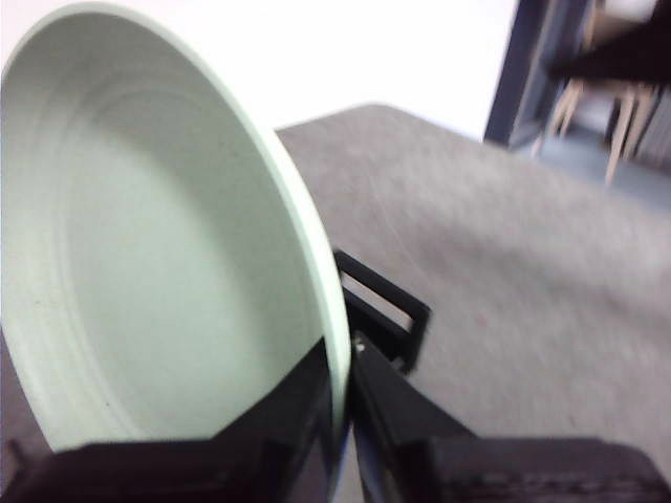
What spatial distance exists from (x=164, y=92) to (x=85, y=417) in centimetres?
14.8

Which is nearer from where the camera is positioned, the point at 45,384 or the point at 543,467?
the point at 543,467

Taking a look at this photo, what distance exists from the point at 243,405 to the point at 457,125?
1473 mm

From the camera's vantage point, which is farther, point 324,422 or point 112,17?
point 112,17

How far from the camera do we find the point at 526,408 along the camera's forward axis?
1.473 ft

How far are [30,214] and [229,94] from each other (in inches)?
5.71

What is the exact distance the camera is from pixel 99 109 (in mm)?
169

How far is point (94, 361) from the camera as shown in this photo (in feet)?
0.696

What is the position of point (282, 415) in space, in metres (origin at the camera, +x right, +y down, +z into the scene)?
(-0.011, 0.030, 0.087)

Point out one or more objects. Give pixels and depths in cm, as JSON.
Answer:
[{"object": "pale green plate", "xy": [157, 262], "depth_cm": 17.9}]

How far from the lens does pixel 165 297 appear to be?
0.593 ft

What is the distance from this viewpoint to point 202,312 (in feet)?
0.566

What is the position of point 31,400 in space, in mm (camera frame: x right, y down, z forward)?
(-139, 66, 212)

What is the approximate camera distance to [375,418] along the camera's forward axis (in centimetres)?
8.7

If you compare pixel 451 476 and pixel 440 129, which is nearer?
pixel 451 476

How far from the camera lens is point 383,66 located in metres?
1.074

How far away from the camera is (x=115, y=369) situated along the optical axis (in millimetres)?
207

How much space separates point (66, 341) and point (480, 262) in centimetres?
51.9
